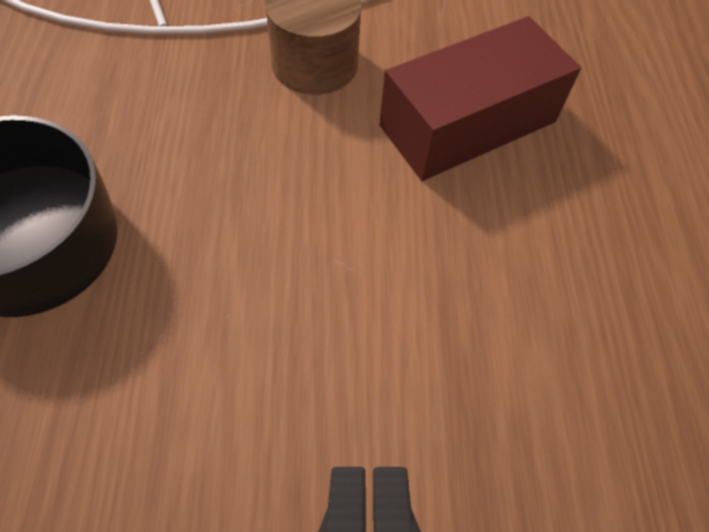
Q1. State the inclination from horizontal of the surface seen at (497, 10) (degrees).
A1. 0

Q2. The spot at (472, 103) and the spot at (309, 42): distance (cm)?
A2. 6.8

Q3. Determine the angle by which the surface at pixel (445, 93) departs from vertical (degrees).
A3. 90

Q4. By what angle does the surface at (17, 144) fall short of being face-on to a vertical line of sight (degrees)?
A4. 87

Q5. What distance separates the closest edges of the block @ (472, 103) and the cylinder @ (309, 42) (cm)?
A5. 2.6

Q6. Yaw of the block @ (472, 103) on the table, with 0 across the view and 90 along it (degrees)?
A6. 29

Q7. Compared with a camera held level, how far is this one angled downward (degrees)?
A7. 61

